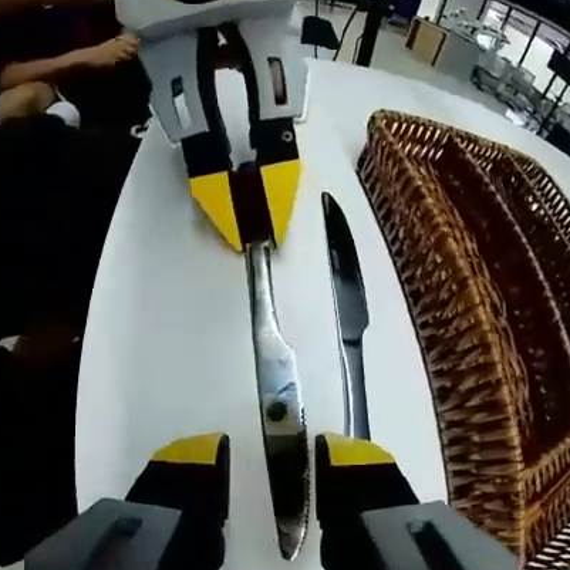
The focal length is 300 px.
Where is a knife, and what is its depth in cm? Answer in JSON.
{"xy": [275, 360], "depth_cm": 14.6}
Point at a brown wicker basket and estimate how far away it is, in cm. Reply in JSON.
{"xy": [518, 240], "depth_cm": 14.9}
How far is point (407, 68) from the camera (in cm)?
263.8
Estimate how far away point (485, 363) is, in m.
0.104
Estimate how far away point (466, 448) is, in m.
0.109
